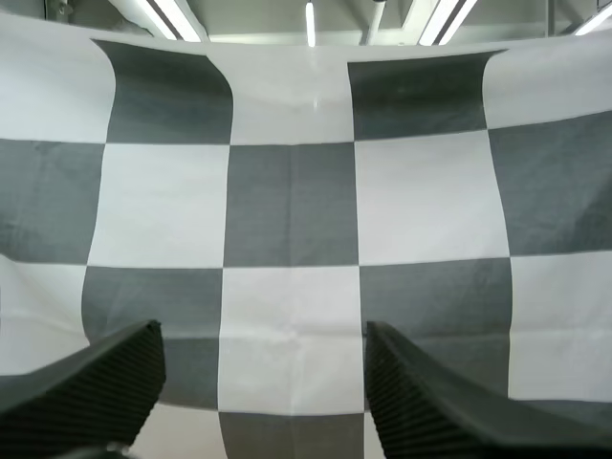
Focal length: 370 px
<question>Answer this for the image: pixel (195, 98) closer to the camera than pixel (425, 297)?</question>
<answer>no</answer>
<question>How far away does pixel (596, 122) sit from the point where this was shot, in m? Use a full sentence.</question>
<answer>Pixel (596, 122) sits 0.411m from the camera.</answer>
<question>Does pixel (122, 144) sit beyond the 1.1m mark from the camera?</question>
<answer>no</answer>
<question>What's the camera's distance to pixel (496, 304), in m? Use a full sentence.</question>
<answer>Pixel (496, 304) lies at roughly 0.387m from the camera.</answer>
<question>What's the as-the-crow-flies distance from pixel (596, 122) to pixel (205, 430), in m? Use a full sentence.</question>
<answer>As the crow flies, pixel (596, 122) to pixel (205, 430) is 0.562m.</answer>
